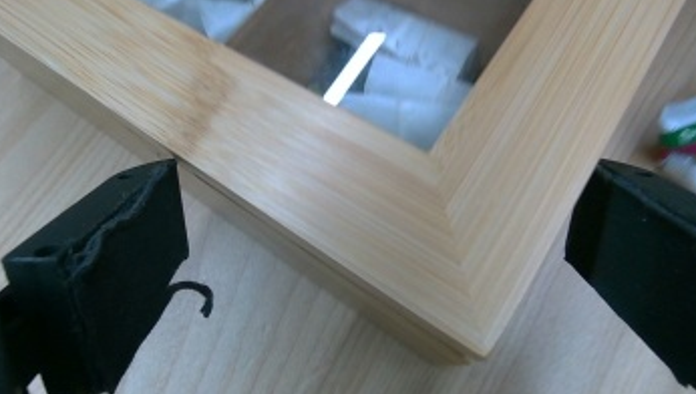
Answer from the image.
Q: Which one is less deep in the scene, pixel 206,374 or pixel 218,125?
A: Pixel 218,125.
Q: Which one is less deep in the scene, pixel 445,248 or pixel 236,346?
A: Pixel 445,248.
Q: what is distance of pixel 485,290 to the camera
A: 6.6 cm.
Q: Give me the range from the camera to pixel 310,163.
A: 7.7 cm.
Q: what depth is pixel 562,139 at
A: 7.4 cm.
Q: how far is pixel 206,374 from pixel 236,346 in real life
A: 1.3 cm.
